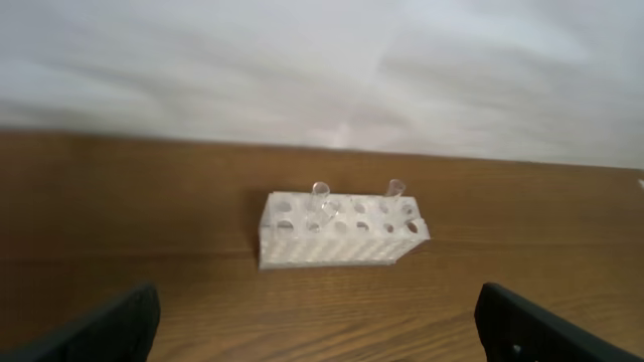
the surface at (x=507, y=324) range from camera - 7.9 cm
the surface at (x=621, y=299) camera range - 51.9 cm
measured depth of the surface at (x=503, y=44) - 39.0 cm
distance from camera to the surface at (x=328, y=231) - 34.3 cm
